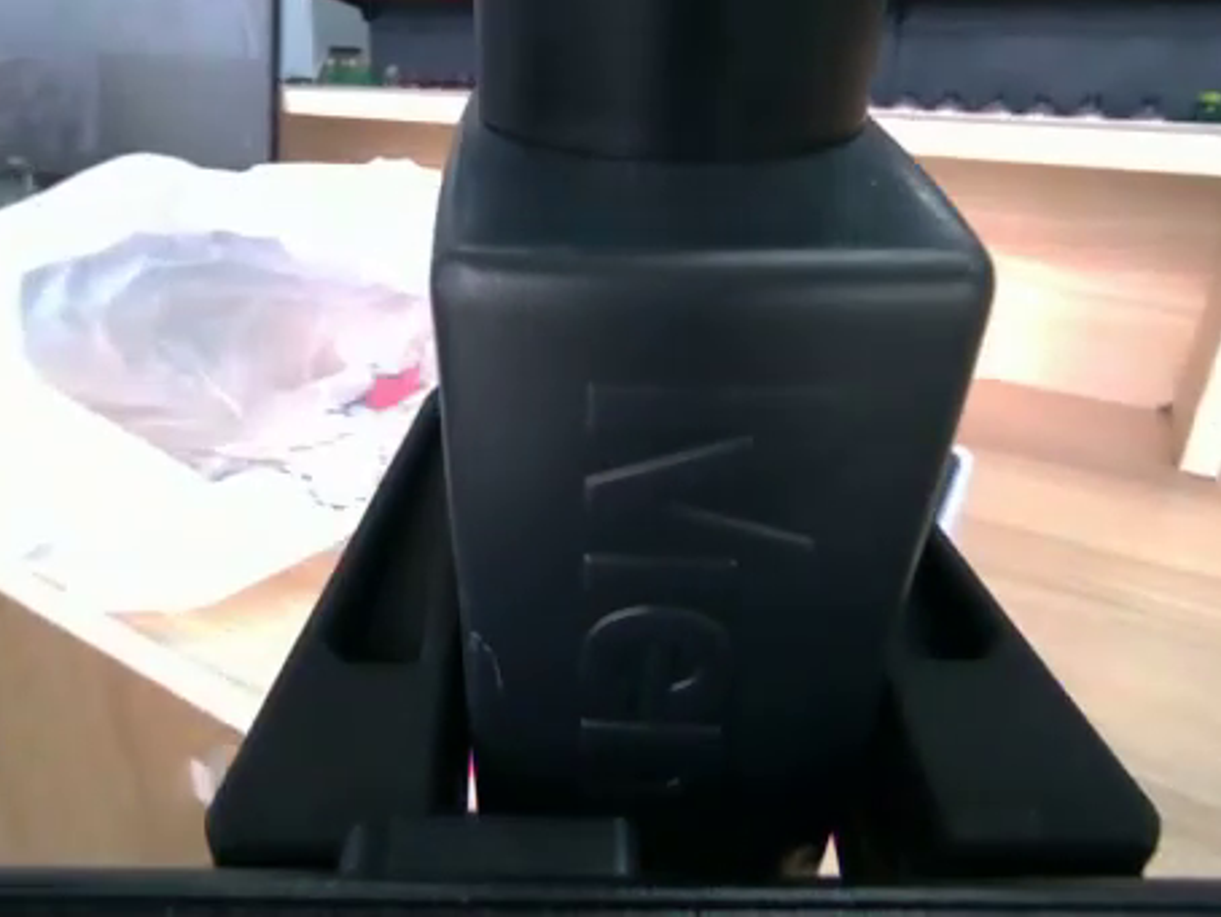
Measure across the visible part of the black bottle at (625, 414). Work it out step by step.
Actual size ≈ 3.5 cm
Edge pixels: (445, 414), (958, 414)
Apparent size = 958 − 445 = 513 px
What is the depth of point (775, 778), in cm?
7.9
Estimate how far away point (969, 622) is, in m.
0.086
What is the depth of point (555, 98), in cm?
6.3
